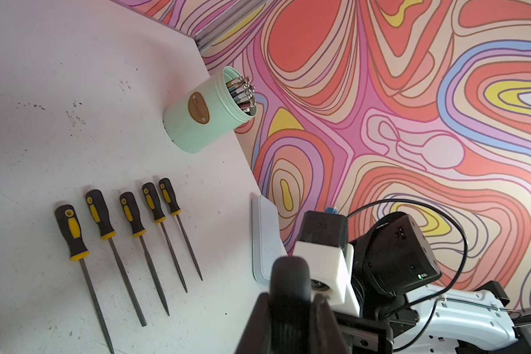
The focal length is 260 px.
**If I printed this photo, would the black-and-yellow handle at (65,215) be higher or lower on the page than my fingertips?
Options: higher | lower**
higher

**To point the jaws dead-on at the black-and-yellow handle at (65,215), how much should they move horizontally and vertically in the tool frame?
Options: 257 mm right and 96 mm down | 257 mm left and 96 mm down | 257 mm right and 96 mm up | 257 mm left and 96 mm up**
257 mm left and 96 mm down

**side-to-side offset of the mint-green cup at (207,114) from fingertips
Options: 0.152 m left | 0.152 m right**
0.152 m left

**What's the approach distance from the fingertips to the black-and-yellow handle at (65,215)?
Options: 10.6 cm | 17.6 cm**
17.6 cm

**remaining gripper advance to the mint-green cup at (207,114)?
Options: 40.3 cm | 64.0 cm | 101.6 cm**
40.3 cm

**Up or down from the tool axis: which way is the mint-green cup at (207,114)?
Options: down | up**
down

